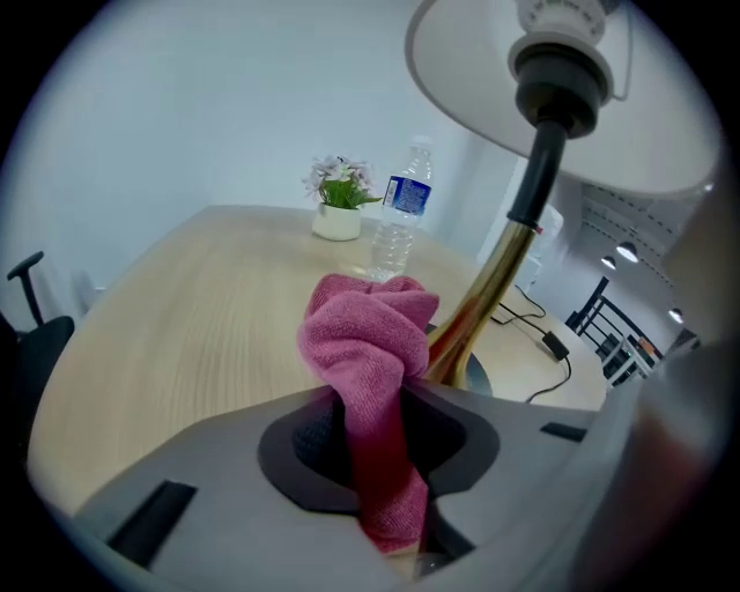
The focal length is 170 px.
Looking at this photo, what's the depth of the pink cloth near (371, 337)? Maybe 0.085 m.
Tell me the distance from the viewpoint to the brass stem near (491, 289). I'd say 0.085 m.
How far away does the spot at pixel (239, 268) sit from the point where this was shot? I'd say 0.220 m.
